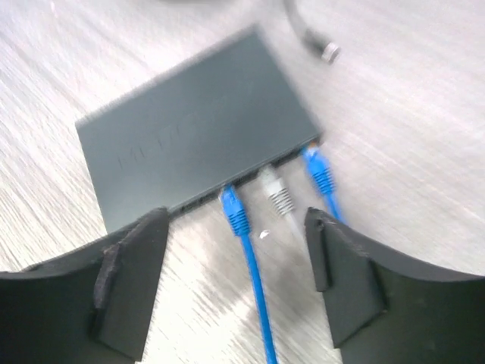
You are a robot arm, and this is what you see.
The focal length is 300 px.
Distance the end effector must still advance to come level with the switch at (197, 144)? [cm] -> 6.6
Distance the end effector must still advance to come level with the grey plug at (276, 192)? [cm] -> 3.5
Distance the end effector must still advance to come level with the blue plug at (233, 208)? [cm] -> 2.8
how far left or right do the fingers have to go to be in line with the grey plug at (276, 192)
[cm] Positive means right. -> 2.4
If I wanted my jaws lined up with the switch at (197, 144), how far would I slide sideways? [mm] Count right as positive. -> -29
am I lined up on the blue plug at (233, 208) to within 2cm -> no
